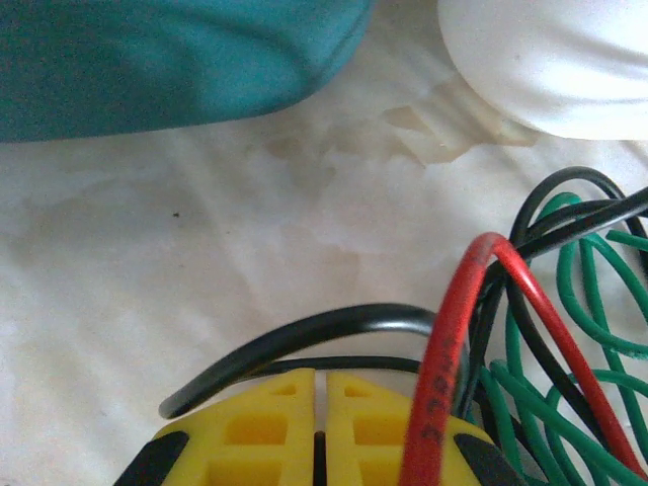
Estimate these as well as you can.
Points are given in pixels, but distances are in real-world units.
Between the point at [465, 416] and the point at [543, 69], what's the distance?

8.1 cm

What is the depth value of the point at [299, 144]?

11.7 cm

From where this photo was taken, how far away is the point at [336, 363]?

10.4 cm

